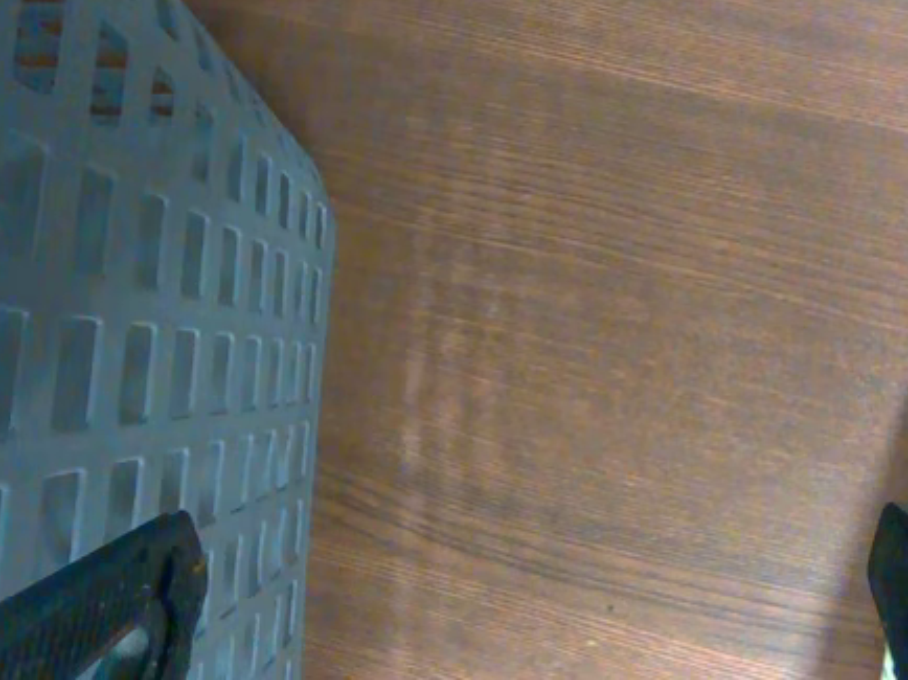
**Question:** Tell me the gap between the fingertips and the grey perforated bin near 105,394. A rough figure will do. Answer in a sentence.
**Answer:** The grey perforated bin near 105,394 is located 5 inches from the end effector's fingertips.

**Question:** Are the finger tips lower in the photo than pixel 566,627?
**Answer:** No.

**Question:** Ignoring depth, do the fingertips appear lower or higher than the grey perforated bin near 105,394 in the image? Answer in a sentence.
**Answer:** The fingertips are lower in the image.

